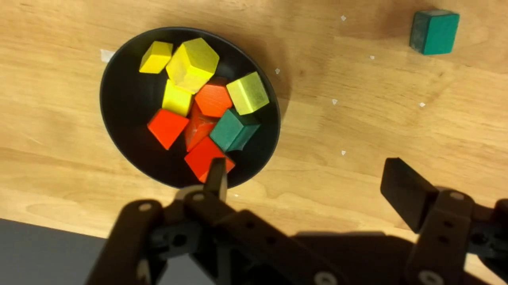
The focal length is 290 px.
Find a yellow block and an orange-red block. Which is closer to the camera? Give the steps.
Yellow block: at (156, 58), depth: about 27.1 cm
Orange-red block: at (168, 123), depth: about 30.4 cm
Depths: 27.1 < 30.4
Answer: yellow block
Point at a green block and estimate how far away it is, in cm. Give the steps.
Location: (434, 22)
Edge pixels: (412, 28), (455, 36)
Span in pixels = sqrt((455 - 412)^2 + (36 - 28)^2) = 44 px
Physical span: about 3.7 cm
Distance = focal length * physical span / span in pixels = 290 * 3.7 / 44 = 24.4 cm
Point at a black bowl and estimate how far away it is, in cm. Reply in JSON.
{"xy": [131, 88], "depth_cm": 30.0}
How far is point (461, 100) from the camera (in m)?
0.315
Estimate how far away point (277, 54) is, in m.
0.303
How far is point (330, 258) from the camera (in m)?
0.085
